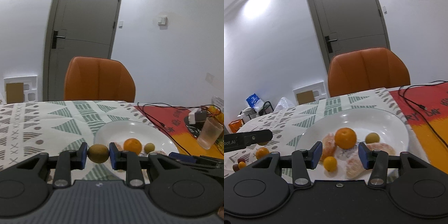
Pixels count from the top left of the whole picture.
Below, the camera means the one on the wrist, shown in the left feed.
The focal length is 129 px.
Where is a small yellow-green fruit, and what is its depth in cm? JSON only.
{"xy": [149, 147], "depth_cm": 27.8}
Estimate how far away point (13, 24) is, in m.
0.944
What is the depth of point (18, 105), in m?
0.389
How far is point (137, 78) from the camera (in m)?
1.201
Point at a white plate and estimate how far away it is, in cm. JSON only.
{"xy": [117, 128], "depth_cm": 32.0}
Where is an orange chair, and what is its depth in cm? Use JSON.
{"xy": [99, 79], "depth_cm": 75.8}
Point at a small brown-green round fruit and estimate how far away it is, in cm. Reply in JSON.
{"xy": [98, 152], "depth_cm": 13.0}
